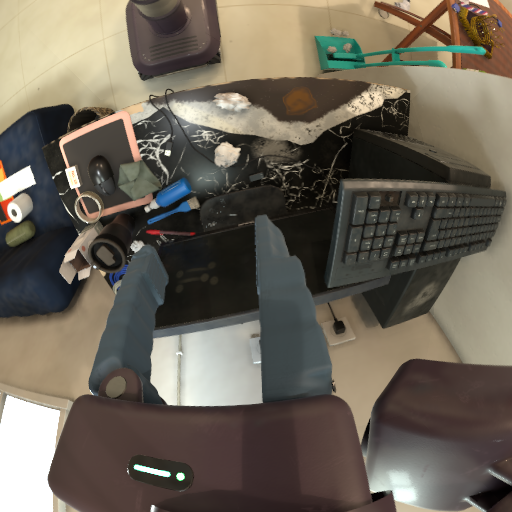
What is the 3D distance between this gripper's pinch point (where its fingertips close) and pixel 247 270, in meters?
0.245

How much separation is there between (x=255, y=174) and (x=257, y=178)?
0.038 ft

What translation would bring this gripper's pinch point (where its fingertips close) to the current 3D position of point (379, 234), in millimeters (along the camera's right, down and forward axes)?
(152, -10, 66)

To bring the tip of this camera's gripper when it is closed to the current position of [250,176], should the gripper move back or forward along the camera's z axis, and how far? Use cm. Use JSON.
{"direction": "forward", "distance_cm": 34.5}

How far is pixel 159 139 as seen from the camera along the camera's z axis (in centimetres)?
44.9

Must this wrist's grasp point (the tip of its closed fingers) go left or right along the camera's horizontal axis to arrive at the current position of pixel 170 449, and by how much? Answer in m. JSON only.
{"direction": "left", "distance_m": 0.024}

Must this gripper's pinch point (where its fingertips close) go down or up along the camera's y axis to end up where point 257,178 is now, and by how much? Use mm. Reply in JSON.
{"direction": "up", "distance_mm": 173}

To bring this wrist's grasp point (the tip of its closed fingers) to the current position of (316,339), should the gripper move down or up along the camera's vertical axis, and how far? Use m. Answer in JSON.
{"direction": "down", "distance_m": 0.044}

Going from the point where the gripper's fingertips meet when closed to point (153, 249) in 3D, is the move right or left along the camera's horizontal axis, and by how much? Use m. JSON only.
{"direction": "left", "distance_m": 0.088}

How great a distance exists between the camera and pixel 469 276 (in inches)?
17.02

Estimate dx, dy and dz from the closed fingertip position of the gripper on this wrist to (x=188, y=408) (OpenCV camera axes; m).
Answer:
(-0.021, 0.059, -0.140)

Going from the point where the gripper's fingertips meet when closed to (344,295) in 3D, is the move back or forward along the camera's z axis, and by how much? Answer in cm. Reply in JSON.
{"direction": "forward", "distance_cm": 17.3}

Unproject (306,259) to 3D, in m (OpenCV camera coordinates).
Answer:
(0.096, 0.007, 0.430)

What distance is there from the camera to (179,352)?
618 mm

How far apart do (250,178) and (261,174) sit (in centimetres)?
2.9

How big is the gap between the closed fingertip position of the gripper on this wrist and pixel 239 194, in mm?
394

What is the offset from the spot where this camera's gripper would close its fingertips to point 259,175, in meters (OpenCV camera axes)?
(0.006, -0.180, 0.346)

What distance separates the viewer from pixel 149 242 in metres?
0.611

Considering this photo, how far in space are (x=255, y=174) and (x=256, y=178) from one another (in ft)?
0.035

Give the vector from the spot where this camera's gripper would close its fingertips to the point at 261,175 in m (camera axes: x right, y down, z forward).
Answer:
(0.011, -0.180, 0.347)
